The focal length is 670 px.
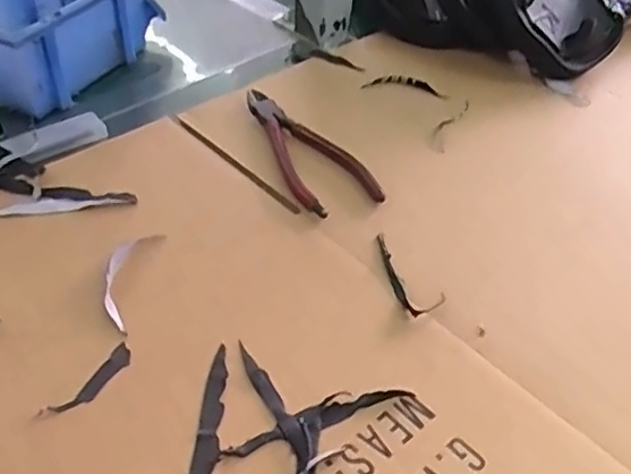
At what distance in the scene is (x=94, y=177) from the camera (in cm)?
47.0

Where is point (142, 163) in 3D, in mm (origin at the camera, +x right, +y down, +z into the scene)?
(-126, -53, 489)

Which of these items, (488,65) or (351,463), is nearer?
(351,463)

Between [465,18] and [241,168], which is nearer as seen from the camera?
[241,168]

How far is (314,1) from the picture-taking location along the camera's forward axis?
0.626 metres

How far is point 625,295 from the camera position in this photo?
42.3 cm

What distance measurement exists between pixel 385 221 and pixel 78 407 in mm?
226

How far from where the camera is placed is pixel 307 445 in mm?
332

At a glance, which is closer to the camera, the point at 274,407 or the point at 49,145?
the point at 274,407

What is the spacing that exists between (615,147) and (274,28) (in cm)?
33.8

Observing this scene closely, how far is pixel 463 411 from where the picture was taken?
0.353 m

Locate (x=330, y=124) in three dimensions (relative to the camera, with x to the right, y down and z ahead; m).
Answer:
(0.012, -0.089, 0.529)

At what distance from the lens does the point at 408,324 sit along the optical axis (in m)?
0.396

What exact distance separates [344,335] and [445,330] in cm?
6.0

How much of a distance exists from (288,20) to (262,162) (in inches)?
9.53

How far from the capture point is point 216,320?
1.254ft

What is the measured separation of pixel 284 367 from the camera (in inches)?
14.41

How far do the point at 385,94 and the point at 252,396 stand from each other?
0.314 meters

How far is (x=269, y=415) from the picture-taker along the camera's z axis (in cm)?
34.2

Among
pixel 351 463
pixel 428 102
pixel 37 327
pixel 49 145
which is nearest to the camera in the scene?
pixel 351 463

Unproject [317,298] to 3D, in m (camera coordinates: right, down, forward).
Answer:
(0.001, 0.037, 0.406)

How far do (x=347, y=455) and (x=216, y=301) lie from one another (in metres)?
0.118

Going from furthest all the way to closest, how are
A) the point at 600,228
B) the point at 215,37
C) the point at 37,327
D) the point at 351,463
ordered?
the point at 215,37, the point at 600,228, the point at 37,327, the point at 351,463
